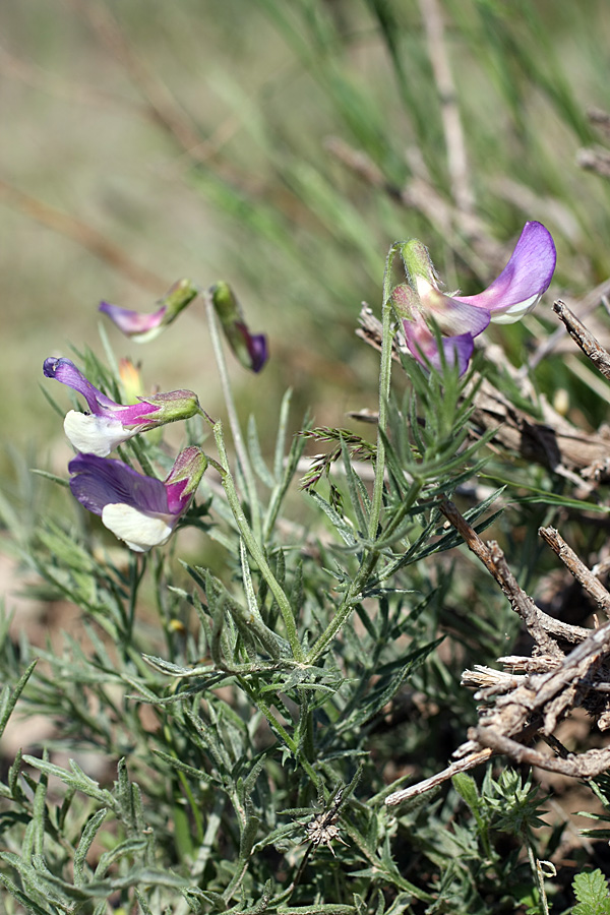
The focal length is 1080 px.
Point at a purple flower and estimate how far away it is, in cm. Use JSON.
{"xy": [475, 307], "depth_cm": 16.7}
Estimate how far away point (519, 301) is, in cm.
16.8
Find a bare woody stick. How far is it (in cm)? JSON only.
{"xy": [503, 578], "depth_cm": 16.9}
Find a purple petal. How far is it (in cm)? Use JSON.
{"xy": [521, 273], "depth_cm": 16.8}
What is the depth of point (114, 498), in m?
0.171
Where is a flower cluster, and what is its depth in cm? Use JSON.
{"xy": [120, 424], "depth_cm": 17.4}
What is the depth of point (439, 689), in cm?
22.2
